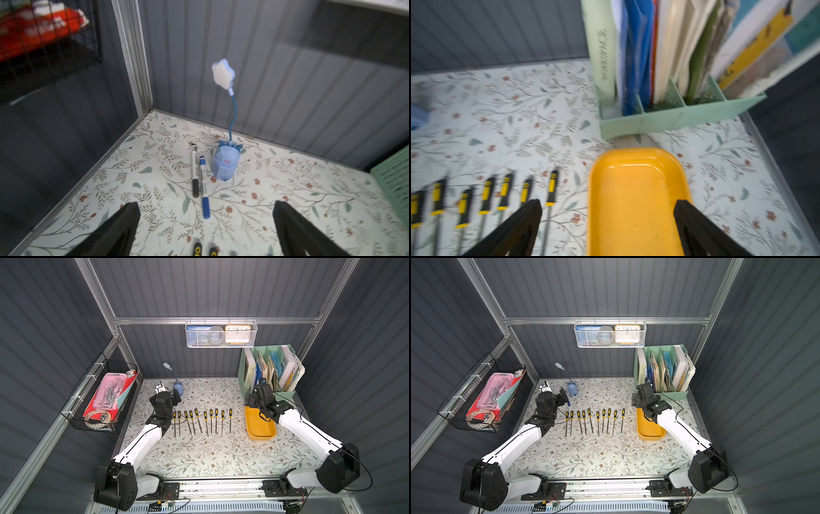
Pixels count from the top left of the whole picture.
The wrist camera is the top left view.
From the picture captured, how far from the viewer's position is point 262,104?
1.437 feet

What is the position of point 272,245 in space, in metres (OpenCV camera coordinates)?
(0.135, 0.217, 0.282)

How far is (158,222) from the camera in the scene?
0.940 ft

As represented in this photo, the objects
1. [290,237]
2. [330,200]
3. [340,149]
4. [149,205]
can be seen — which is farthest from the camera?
[340,149]

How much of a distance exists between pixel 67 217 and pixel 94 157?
0.453 ft

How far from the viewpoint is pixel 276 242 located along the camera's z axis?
28.6 centimetres

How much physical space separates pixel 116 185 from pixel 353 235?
532 mm

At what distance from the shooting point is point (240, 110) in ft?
1.548

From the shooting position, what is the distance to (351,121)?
39.2 cm

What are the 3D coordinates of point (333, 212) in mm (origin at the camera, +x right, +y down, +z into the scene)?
(308, 189, 340)

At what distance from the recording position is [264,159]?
0.429 metres

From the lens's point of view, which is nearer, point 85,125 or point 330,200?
point 85,125

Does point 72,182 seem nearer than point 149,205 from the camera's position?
No

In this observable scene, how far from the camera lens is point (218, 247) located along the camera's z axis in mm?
271

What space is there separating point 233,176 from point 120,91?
386 mm

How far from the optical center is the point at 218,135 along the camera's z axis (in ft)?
1.564

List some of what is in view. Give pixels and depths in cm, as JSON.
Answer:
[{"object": "blue desk lamp", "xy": [225, 164], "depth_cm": 32.6}]

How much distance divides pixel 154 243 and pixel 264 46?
45.8 centimetres
